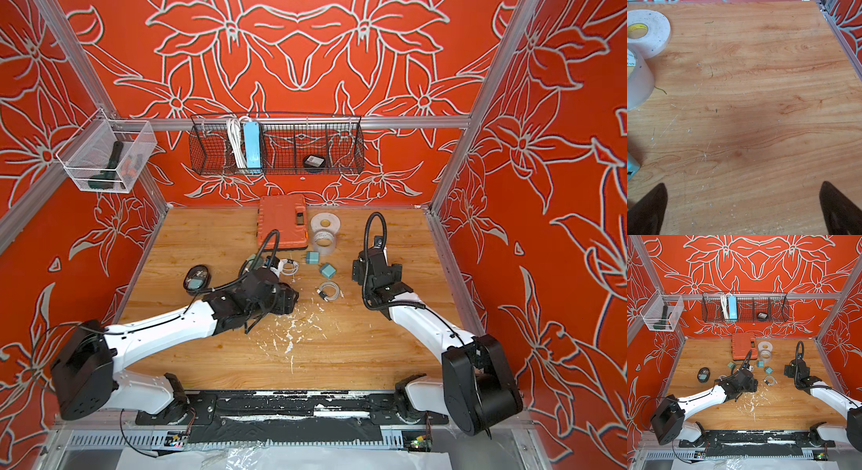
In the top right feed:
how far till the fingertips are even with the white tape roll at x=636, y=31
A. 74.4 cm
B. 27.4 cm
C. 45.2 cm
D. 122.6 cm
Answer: B
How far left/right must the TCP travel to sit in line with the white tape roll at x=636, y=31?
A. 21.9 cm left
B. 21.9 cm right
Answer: A
